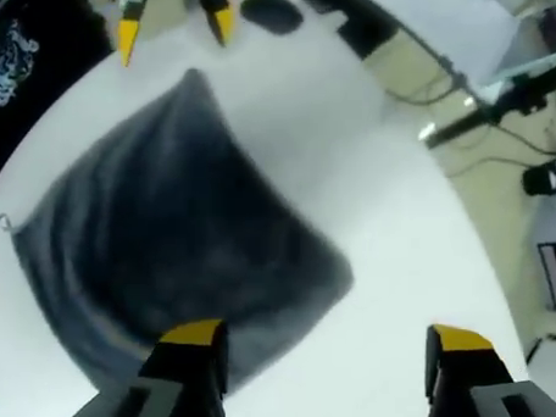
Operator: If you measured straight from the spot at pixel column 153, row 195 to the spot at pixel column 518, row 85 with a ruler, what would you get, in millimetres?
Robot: 525 millimetres.
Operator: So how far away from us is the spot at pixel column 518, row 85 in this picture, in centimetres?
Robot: 23.2 centimetres.
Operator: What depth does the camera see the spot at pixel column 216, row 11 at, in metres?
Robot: 0.225 metres.
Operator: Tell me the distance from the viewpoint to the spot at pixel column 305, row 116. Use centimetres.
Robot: 29.7 centimetres.
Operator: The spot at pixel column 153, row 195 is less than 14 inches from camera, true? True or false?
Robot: True.
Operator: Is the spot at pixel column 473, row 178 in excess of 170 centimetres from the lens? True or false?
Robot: False.
